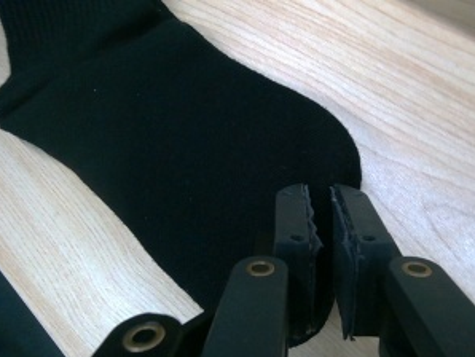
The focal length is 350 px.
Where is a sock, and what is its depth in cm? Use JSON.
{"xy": [185, 137], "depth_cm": 13.5}
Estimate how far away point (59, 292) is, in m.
0.147
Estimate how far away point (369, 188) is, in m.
0.127
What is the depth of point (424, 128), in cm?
12.8
